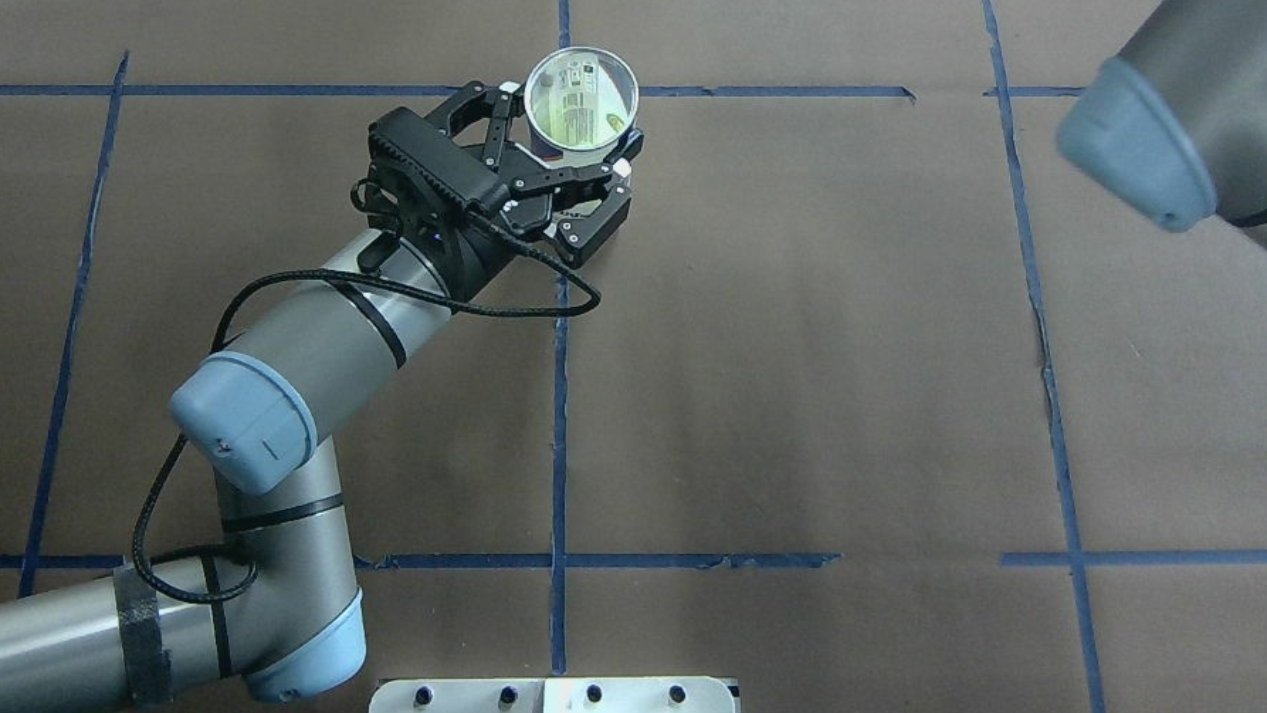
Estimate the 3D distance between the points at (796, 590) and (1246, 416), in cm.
39.4
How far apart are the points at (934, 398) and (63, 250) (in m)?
0.730
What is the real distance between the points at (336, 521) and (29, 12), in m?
0.605
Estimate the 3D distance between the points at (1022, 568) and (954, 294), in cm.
21.7
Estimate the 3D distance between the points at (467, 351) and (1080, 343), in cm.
50.5
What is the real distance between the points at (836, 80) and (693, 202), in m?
0.181
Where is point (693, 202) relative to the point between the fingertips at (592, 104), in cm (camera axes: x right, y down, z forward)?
8.8, 6.7, 17.0
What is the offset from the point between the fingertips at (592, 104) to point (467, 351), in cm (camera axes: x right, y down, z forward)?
-10.1, 18.9, 12.4
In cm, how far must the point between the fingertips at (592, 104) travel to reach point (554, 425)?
26.7
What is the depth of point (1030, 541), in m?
0.762
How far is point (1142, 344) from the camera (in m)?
0.820
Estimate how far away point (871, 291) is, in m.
0.830
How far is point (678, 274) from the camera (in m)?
0.836
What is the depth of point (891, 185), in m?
0.865
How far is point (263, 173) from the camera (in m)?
0.865
